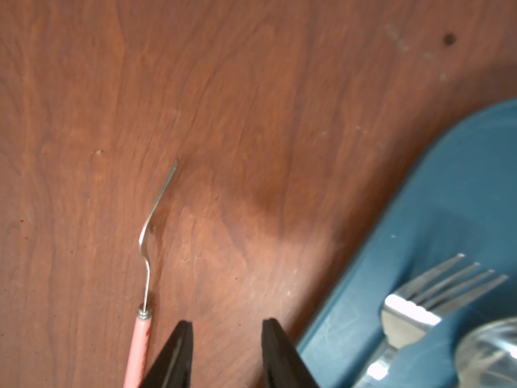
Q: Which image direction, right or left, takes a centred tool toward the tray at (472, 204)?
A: right
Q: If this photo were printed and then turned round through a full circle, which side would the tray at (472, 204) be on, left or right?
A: right
